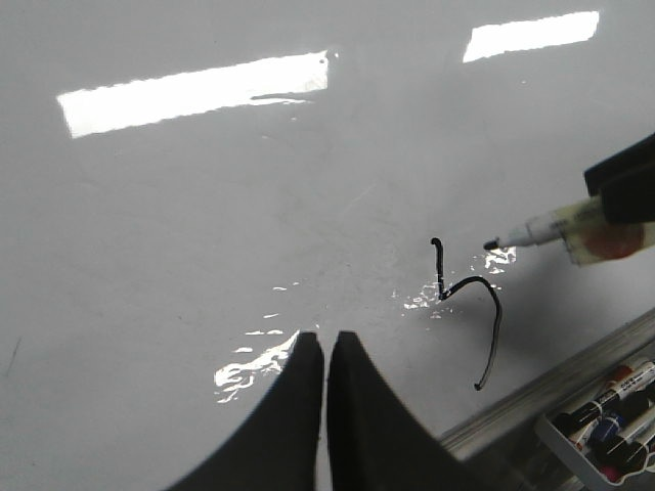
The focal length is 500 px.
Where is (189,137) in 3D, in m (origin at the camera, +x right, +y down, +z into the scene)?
(-0.073, -0.046, 0.266)

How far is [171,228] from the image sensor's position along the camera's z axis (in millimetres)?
255

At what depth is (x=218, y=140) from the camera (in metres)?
0.273

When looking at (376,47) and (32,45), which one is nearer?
(32,45)

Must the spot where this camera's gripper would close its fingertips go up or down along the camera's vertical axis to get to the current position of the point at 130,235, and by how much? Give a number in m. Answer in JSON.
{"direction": "up", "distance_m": 0.028}

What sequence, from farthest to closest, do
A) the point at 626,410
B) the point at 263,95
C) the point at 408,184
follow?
the point at 626,410 > the point at 408,184 > the point at 263,95

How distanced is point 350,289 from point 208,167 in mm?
104

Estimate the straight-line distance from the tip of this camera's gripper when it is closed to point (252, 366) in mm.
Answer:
152

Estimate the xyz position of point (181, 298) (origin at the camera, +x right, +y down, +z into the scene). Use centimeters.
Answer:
(-7.3, 3.6, 25.1)

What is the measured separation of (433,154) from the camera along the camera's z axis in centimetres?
33.3

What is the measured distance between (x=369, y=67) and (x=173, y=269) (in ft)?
0.578

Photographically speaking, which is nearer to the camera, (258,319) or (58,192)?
(58,192)

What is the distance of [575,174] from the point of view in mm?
386

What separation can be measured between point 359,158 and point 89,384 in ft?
0.615

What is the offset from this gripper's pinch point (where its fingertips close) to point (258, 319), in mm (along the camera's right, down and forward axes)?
(-36, 16, 148)

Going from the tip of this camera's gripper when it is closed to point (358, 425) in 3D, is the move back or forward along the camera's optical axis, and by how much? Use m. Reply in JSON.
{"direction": "back", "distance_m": 0.041}

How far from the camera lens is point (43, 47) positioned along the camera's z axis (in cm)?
24.4

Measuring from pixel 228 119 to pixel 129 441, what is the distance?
167mm

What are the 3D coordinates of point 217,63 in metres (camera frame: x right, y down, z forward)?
(-0.061, -0.089, 0.280)

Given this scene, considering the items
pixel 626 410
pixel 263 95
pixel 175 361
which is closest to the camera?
pixel 175 361

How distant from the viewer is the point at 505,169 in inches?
14.03

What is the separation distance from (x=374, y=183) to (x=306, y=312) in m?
0.090

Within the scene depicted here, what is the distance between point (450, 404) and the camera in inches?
11.78

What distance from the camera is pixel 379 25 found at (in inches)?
13.06

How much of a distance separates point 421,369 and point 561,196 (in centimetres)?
17.5

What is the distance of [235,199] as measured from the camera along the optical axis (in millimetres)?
272
